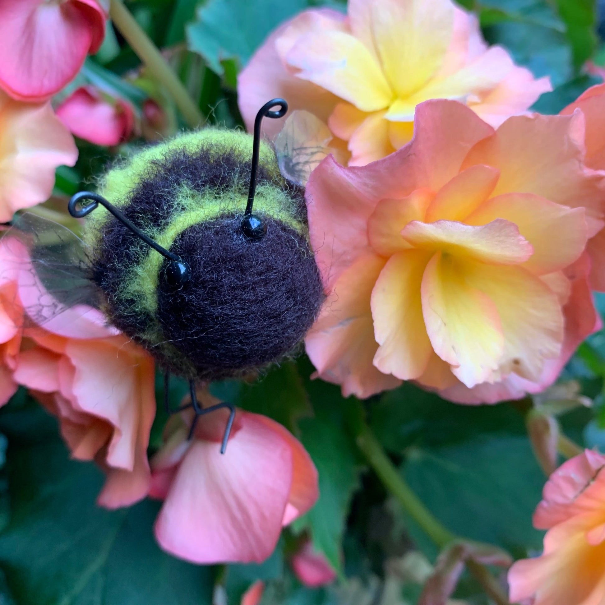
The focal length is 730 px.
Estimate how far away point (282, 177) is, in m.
0.168
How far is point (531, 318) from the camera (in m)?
0.179
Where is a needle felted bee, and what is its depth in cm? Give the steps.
Pixel: (191, 256)
Edges: (15, 227), (317, 271)
Size in the image = √((317 - 15)² + (271 - 227)²) = 305 px
Real size ≈ 6.4 cm
Distance = focal length × real size / size in the image = 730 × 6.4 / 305 = 15.3 cm
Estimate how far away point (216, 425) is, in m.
0.193
